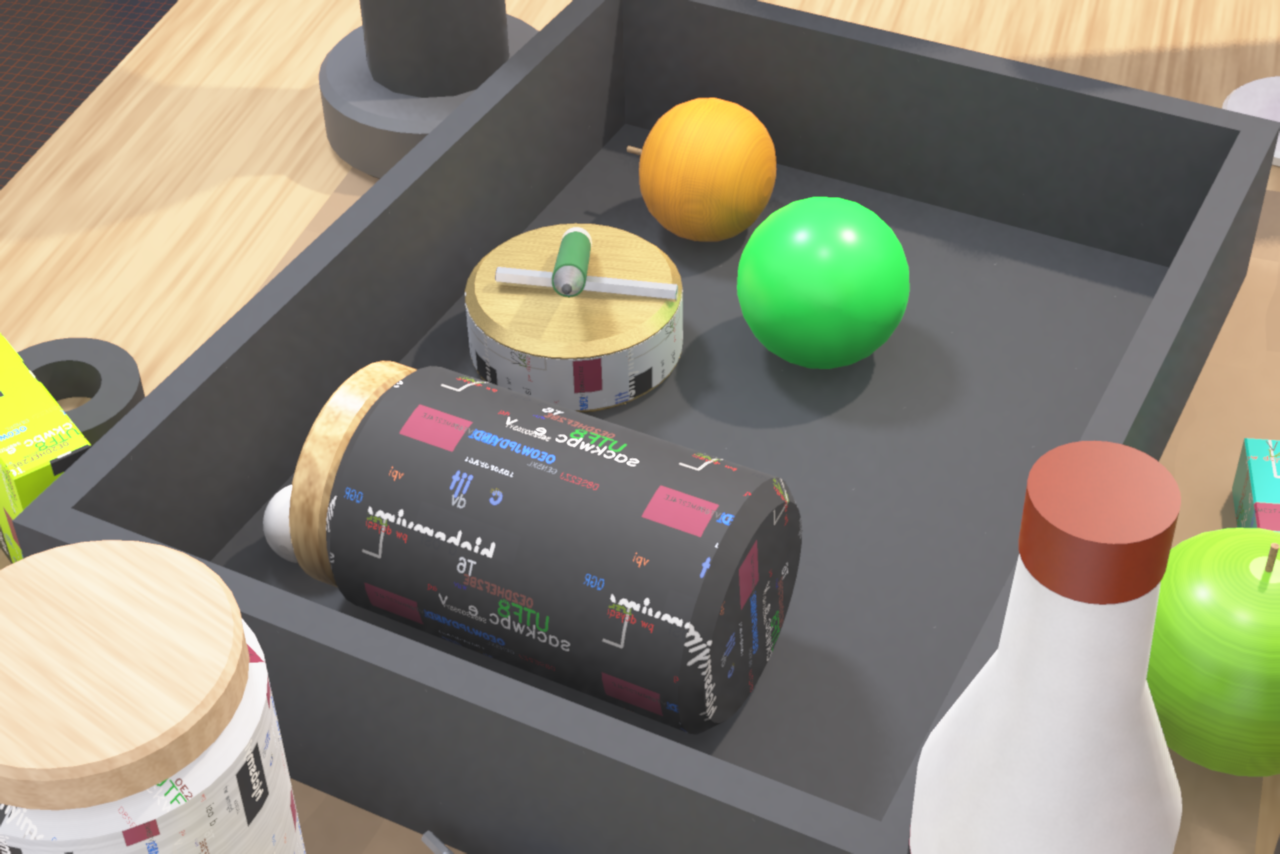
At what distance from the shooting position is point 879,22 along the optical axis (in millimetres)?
992

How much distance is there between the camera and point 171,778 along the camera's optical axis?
0.475m

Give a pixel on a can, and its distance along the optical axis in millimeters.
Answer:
(578, 332), 743 millimeters

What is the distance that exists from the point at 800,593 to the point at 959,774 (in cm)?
25.2

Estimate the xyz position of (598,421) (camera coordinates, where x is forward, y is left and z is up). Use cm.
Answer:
(63.8, 1.3, 0.2)

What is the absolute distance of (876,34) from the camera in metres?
0.833

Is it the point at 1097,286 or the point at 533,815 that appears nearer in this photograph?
the point at 533,815

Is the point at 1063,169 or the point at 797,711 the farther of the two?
the point at 1063,169

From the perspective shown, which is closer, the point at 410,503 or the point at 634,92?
the point at 410,503

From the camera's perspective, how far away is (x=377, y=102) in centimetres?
87.4

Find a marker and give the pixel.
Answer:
(572, 263)

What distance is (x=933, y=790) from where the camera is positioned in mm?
445

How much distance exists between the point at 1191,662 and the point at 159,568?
0.302 meters

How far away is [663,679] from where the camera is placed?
594 mm

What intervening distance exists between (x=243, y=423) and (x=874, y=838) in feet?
0.954

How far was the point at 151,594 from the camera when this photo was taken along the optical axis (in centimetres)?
50.0

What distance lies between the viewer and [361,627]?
58.0 cm

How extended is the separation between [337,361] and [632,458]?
17.4 centimetres

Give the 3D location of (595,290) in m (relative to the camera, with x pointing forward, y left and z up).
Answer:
(0.757, 0.017, 0.053)
